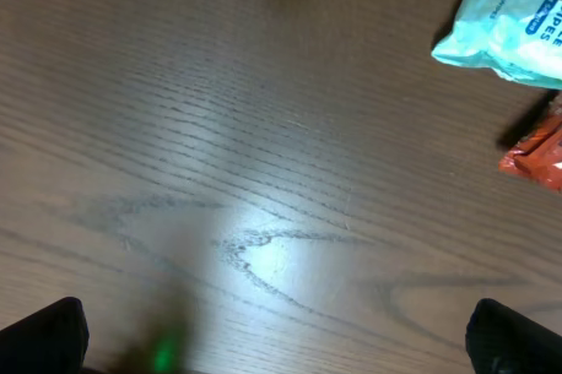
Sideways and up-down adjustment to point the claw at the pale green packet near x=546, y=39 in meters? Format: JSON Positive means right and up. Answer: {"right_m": 0.127, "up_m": 0.050}
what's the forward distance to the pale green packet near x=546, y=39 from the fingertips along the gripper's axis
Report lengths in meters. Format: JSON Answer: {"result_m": 0.124}
